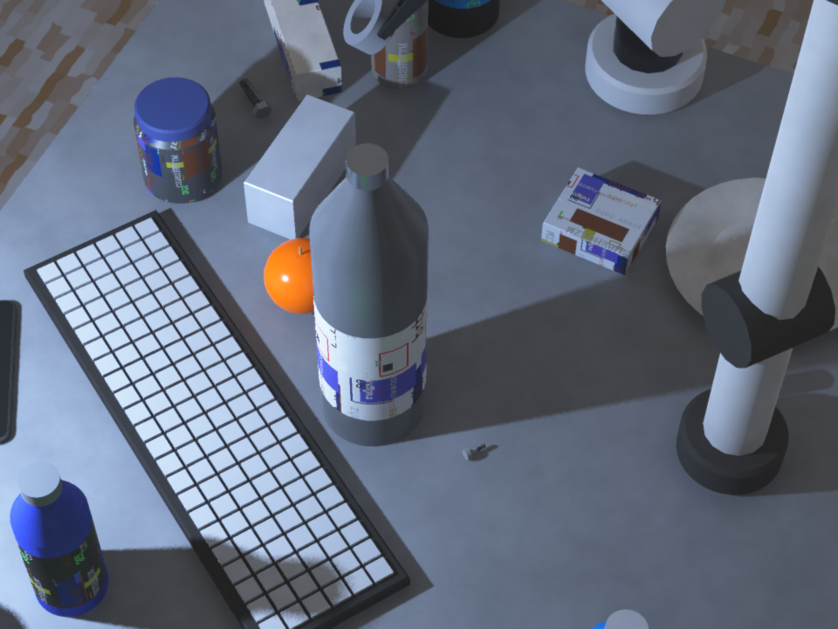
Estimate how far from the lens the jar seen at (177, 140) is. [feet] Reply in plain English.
Around 5 feet.
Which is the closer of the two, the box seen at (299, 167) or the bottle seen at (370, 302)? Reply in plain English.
The bottle is nearer.
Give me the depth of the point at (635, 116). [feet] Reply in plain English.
About 6 feet.
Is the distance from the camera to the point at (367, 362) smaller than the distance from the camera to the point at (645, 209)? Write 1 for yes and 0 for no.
1
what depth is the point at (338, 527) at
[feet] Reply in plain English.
About 5 feet.
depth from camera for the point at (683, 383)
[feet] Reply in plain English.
The point at (683, 383) sits about 5 feet away.
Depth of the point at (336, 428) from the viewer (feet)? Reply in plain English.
Close to 5 feet.
